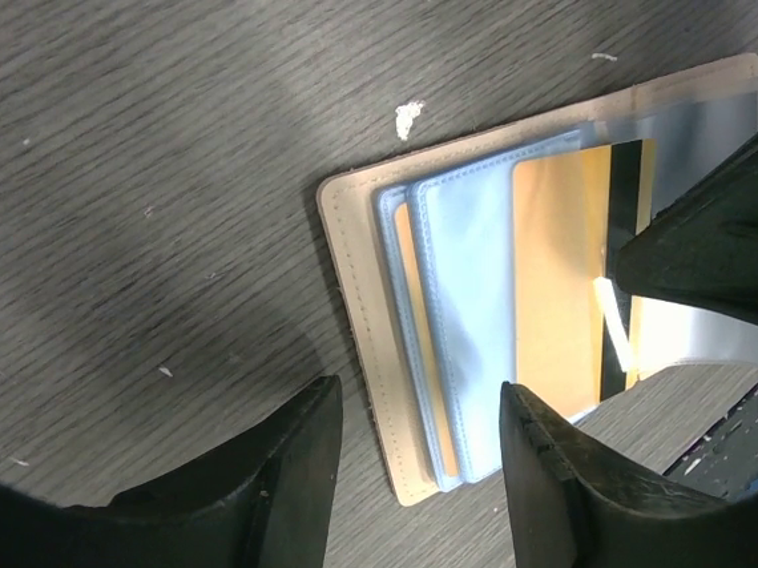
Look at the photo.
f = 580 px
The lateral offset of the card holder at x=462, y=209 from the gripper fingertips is 1.2cm to the right.
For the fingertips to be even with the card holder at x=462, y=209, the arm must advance 3.7cm.
